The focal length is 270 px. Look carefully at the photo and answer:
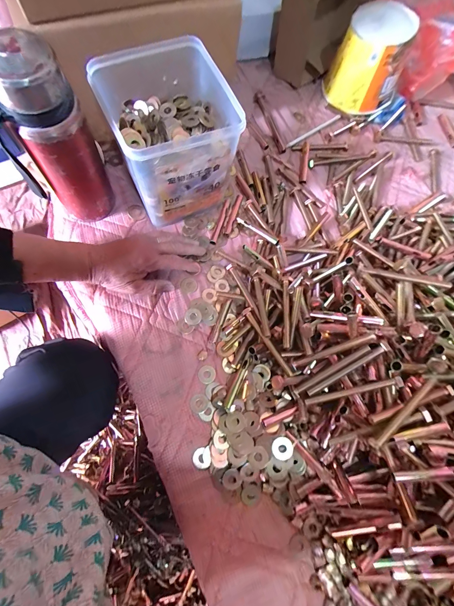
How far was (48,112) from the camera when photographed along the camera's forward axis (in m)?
0.27

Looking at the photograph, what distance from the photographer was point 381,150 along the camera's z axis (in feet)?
1.79

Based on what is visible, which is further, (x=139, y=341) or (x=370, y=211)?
(x=370, y=211)

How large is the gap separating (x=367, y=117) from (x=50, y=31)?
1.758 ft

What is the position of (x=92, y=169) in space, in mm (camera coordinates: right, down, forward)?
(-179, -176, 351)

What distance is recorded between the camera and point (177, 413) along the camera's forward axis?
356 millimetres

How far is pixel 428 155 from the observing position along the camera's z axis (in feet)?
1.79

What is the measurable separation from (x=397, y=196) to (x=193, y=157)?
0.40m

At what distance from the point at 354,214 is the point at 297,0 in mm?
354

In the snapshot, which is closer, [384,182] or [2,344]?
[384,182]

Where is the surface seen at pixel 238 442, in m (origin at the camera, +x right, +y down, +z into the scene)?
(0.013, 0.178, 0.341)

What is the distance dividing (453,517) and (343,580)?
14.2 centimetres

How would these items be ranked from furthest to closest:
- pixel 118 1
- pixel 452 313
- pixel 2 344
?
1. pixel 2 344
2. pixel 452 313
3. pixel 118 1

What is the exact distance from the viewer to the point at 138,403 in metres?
0.36

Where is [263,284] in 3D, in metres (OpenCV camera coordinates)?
(0.055, -0.028, 0.422)

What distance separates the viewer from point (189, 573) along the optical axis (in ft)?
1.79

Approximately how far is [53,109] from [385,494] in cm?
53.9

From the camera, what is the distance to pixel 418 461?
0.30 metres

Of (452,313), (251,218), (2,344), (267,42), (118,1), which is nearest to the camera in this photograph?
(118,1)

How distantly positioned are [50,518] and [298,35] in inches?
31.14

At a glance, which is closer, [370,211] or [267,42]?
[370,211]

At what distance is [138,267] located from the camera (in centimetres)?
37.3

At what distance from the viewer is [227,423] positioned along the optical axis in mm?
352
